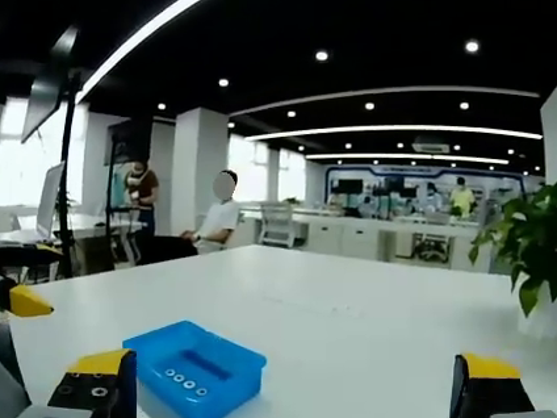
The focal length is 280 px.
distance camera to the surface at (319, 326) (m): 0.50
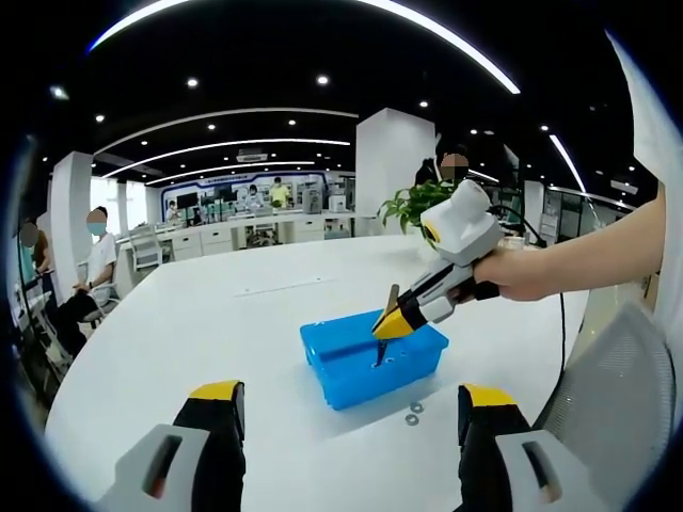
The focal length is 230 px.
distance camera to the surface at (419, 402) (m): 0.23
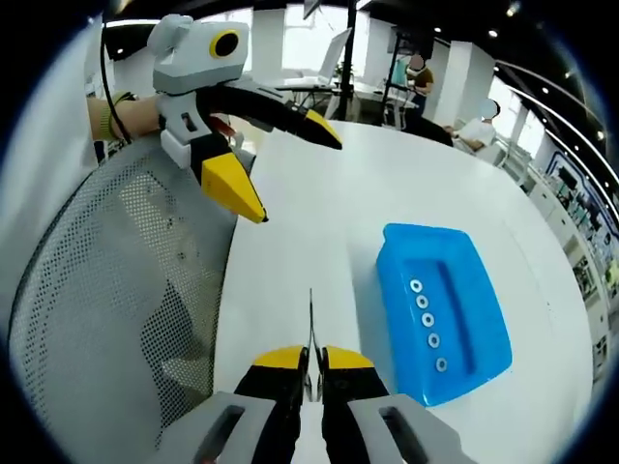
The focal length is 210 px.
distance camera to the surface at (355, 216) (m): 0.27
